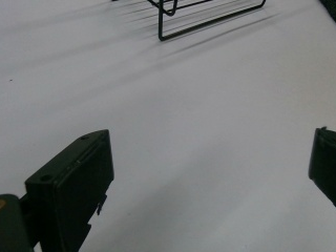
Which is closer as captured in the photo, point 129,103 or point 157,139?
point 157,139

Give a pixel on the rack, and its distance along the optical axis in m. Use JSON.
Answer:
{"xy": [201, 16], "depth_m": 0.301}

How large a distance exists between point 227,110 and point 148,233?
0.390ft

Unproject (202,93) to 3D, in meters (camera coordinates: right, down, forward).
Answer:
(0.032, -0.031, 0.210)

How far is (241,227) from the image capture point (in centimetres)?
13.9

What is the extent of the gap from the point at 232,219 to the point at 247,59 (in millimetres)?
179

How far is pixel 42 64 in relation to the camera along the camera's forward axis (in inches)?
8.53

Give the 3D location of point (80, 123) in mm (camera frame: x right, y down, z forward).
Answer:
(-66, -2, 179)

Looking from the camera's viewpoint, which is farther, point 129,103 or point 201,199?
point 129,103

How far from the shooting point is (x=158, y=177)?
156 millimetres

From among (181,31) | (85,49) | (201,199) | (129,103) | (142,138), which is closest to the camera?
(201,199)

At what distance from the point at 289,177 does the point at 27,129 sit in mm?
195

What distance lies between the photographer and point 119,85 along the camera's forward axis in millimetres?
207

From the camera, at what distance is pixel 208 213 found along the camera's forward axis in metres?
0.143

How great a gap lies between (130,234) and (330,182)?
0.348ft

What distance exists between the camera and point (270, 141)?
182 mm

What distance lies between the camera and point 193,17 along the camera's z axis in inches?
11.67

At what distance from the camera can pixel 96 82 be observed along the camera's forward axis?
8.18 inches
